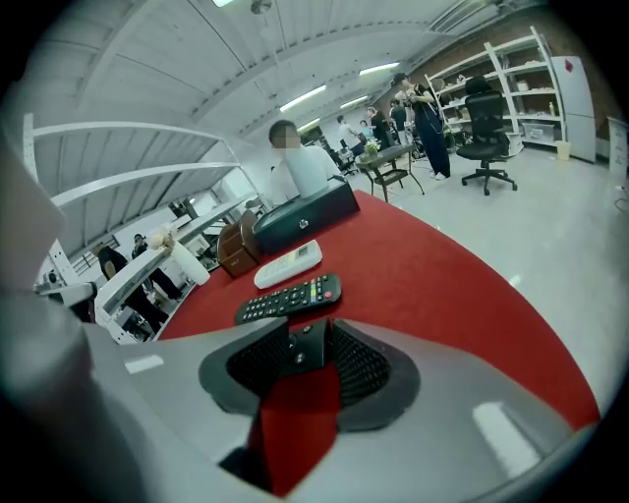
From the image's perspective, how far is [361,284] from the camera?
161 millimetres

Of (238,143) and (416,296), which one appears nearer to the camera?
(416,296)

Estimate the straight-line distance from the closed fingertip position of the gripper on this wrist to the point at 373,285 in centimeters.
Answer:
8.7

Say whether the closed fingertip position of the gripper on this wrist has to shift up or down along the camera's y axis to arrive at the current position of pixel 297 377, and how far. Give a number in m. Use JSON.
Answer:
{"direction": "down", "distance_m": 0.061}

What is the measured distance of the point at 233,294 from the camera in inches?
12.18

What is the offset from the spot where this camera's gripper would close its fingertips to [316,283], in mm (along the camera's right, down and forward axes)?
(14, -9, 70)

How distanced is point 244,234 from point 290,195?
924 millimetres

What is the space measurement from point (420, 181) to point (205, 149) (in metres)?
3.042

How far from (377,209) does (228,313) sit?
1.172 ft

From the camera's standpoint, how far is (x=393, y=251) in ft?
0.564

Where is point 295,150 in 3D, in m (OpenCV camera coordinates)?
(-0.038, -0.225, 0.313)

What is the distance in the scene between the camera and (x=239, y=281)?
0.350m

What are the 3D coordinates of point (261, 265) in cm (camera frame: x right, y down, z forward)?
(-12.0, 4.6, 35.0)

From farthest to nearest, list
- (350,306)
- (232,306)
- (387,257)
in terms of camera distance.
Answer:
(232,306) > (387,257) > (350,306)

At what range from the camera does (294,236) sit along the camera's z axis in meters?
0.340

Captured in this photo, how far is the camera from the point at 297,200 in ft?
1.245

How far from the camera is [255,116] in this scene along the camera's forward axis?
2.973 meters

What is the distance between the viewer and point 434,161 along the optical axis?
160.1 centimetres

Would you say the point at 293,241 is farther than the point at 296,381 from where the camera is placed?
Yes

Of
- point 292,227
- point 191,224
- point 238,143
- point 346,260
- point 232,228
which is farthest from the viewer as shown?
point 238,143

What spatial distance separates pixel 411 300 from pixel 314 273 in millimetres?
137

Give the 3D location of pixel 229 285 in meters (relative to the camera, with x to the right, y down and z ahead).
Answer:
(-0.220, 0.104, 0.364)

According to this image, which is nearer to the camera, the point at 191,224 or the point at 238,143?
the point at 191,224

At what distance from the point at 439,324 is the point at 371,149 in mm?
1976

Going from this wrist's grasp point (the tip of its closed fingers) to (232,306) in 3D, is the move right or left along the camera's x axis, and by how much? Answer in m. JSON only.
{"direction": "left", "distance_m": 0.153}

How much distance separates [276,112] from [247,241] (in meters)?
4.624

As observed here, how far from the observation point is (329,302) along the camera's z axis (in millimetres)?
150
